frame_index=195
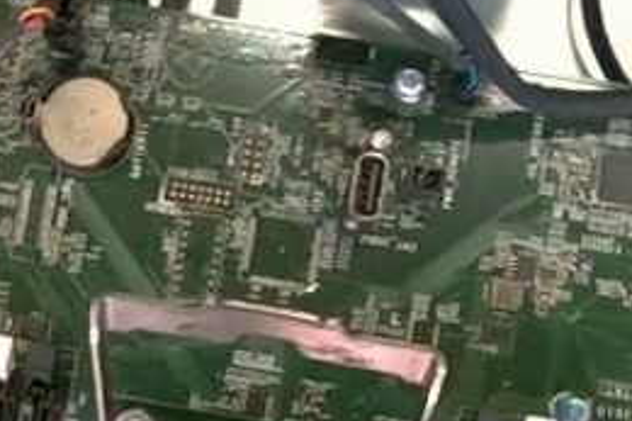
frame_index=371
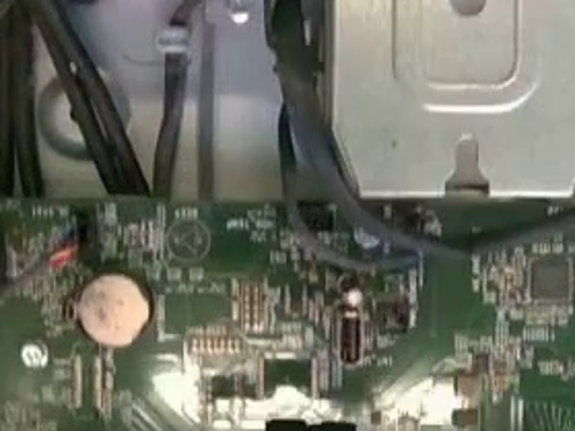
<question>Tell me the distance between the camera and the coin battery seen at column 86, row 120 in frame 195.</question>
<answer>~0.215 m</answer>
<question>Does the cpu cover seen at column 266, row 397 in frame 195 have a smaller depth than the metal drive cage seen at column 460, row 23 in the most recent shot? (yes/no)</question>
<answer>no</answer>
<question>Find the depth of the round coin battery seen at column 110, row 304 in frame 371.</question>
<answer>~0.226 m</answer>
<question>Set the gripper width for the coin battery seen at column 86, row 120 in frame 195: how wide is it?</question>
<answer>~0.023 m</answer>
